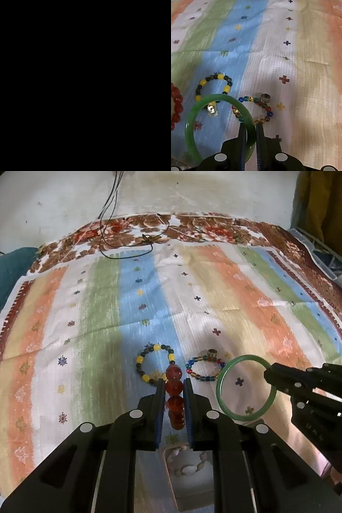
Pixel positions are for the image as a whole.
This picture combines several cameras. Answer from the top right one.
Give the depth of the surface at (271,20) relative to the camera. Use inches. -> The surface at (271,20) sits about 16.2 inches away.
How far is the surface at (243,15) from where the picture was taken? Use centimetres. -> I'd say 44.0 centimetres.
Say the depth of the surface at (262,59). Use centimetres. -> Maybe 32.1 centimetres.
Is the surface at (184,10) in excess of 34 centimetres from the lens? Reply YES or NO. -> YES
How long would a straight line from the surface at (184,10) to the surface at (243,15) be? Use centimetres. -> Around 27.7 centimetres, point to point.
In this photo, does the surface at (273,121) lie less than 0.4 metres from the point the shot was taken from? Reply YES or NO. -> YES
